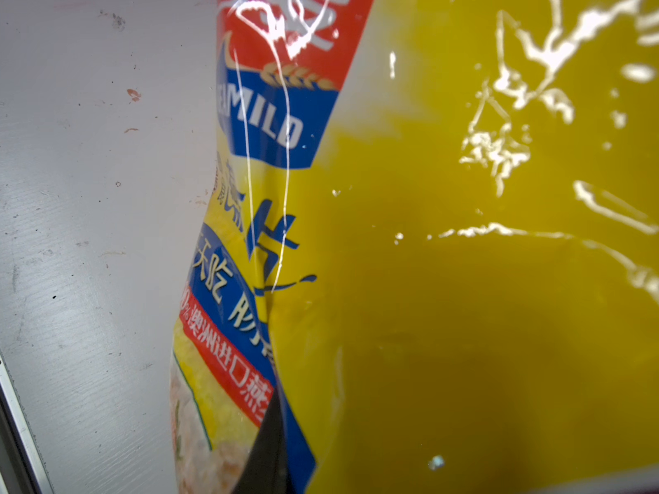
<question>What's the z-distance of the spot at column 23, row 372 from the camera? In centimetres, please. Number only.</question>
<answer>19</answer>
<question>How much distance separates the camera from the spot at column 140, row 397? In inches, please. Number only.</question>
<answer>9</answer>
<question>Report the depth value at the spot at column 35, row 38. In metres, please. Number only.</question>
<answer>0.22</answer>
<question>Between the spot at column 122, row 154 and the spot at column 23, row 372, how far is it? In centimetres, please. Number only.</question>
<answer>18</answer>
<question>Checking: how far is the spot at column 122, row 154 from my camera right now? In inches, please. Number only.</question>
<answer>9</answer>
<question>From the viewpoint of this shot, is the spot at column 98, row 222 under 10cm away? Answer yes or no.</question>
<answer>No.</answer>
